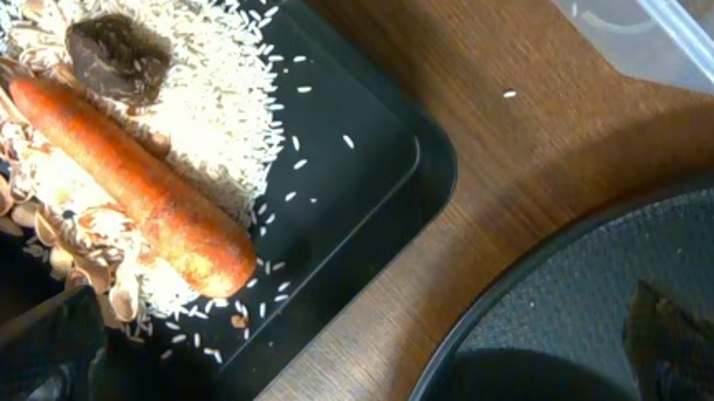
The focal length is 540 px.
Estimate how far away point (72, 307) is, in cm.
8.6
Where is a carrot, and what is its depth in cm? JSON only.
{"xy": [196, 237], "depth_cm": 22.2}
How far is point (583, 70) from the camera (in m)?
0.251
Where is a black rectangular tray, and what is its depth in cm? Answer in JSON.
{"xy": [373, 188], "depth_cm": 25.3}
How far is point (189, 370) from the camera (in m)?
0.261
